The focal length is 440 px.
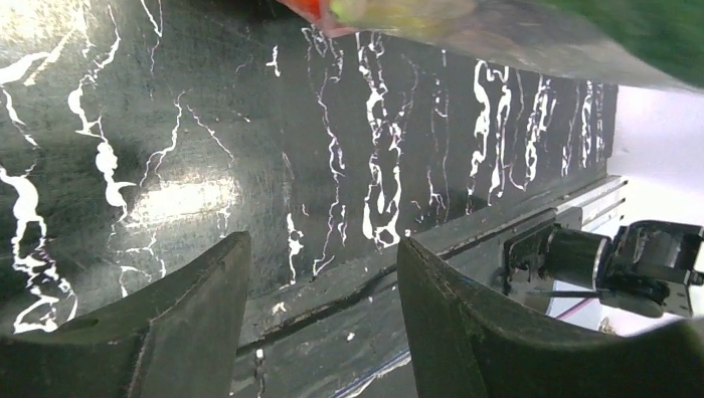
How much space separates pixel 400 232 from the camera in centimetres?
33.6

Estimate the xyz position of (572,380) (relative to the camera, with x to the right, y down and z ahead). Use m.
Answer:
(0.024, 0.020, 0.049)

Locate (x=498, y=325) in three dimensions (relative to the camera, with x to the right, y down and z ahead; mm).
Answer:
(25, 22, 76)

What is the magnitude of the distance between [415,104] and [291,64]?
116mm

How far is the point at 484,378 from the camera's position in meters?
0.07

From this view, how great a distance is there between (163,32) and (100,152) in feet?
0.20

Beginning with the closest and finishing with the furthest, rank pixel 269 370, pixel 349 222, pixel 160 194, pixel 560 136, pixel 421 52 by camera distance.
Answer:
1. pixel 160 194
2. pixel 269 370
3. pixel 349 222
4. pixel 421 52
5. pixel 560 136

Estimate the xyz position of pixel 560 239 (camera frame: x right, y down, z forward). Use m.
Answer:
(0.236, 0.046, 0.505)

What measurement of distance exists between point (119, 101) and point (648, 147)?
0.75 metres

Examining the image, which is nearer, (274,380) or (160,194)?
(160,194)

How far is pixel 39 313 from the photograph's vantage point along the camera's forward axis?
6.81 inches

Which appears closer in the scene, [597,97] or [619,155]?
[597,97]

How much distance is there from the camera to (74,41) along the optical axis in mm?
168

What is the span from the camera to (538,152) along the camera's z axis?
1.593ft

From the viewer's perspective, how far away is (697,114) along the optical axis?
2.076 feet

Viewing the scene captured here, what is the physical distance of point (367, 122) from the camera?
0.29 metres

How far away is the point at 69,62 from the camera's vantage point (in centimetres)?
16.7

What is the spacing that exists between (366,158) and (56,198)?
184 mm

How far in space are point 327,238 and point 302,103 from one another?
0.09m

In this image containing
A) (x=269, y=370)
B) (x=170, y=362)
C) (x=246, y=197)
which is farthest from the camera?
(x=269, y=370)

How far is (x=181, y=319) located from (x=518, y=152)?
1.406 feet

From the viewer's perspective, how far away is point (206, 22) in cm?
20.5

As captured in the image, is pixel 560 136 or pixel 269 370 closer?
pixel 269 370
